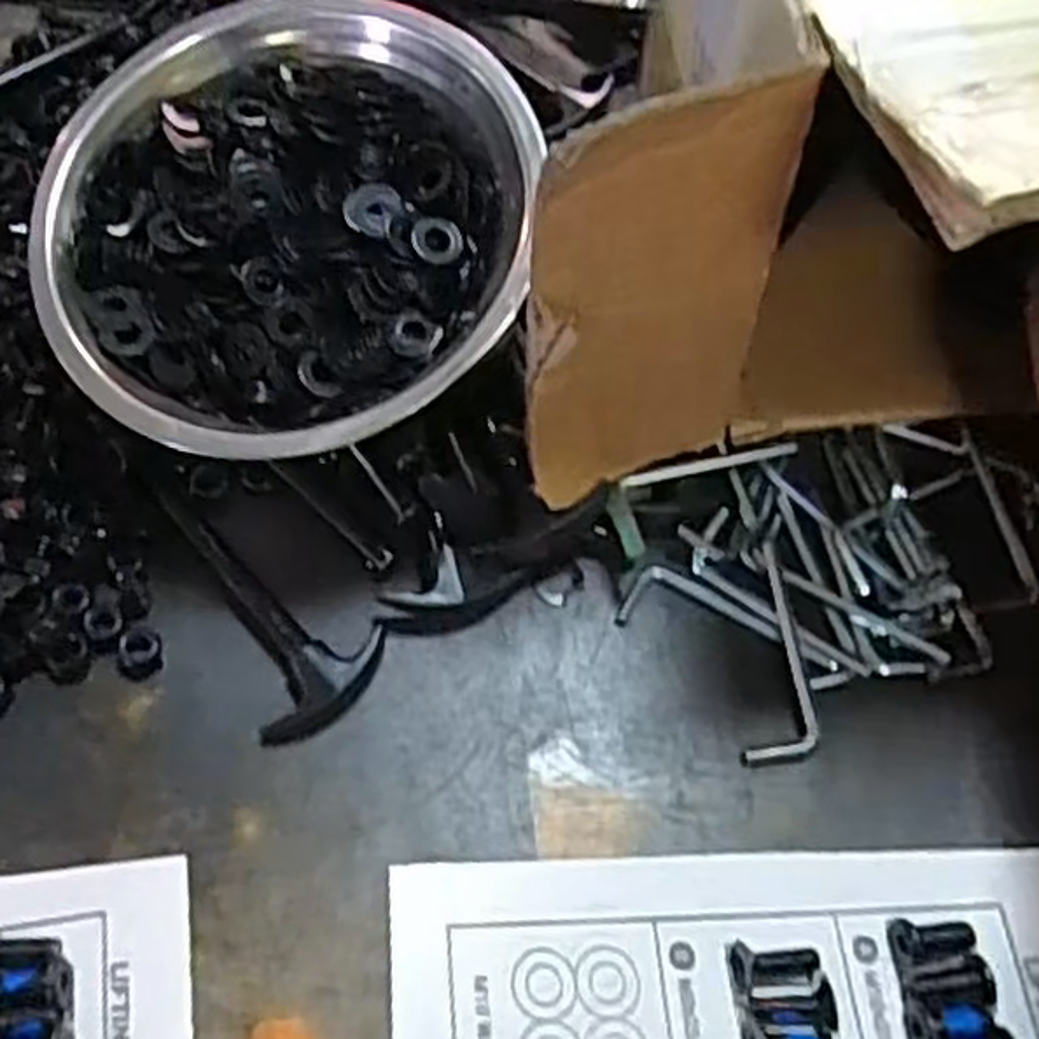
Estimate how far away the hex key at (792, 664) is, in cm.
40.3
